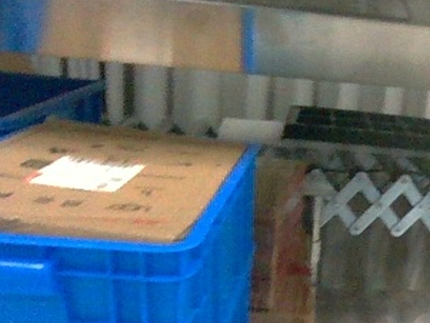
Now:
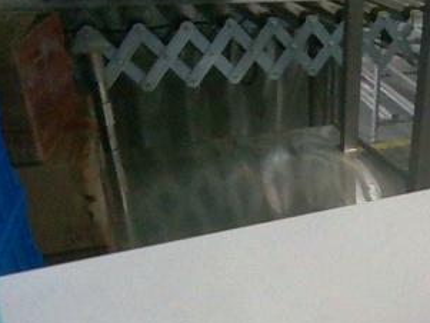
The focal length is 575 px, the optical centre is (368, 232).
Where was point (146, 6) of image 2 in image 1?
[366, 153]
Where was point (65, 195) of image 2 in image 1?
out of view
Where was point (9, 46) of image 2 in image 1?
[273, 201]
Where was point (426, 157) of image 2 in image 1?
out of view
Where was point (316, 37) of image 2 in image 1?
out of view
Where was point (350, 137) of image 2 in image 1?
out of view
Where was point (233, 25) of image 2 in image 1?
out of view
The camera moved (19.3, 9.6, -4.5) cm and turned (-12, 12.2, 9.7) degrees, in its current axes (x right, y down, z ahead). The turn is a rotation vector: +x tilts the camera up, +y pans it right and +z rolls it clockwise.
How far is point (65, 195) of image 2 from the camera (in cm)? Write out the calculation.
Match in image 1: out of view, so can't triangulate
Depth ≈ 102.1 cm
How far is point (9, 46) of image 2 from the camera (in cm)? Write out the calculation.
Match in image 1: (273, 201)
Lens distortion: small
Without the rotation = (273, 201) rotated by (12, -12.2, -9.7) degrees = (120, 101)
Shift in x = 120 − 9 = 111 px
Pixels from centre = 120 − 368 = -248 px
Depth = (focal length × move right − pixels from centre × move ahead) / shift = (575 × 19.3 − (-248) × (-4.5)) / 111 = (11097.5 − 1116) / 111 = 9981.5 / 111 = 89.9 cm
